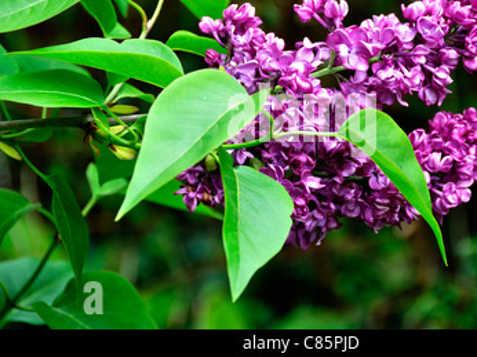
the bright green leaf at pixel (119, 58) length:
7.6 centimeters
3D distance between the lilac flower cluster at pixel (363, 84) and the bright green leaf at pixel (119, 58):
11.6 centimeters
